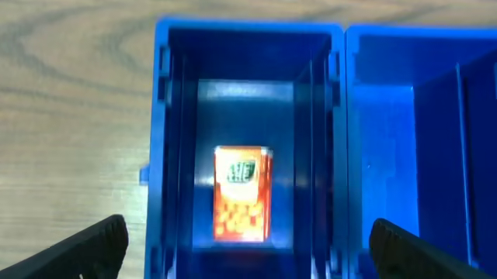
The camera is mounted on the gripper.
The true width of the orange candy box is 3.6 centimeters.
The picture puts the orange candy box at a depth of 15.8 centimeters.
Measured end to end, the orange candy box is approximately 6.0 centimeters.
